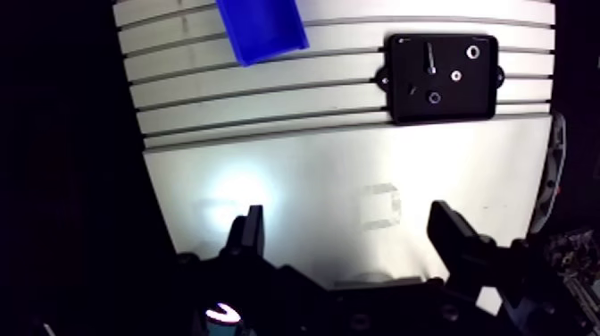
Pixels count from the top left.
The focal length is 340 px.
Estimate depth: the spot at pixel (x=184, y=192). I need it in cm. Roughly 61.9 cm
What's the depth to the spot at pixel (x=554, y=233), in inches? Roughly 70.6 in
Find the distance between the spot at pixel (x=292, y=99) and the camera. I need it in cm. Roughly 55.2 cm
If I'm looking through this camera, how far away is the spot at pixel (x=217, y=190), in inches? Roughly 24.3 in
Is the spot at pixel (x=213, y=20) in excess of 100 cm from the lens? No
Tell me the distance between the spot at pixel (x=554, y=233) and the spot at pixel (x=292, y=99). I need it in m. Roughly 2.270 m
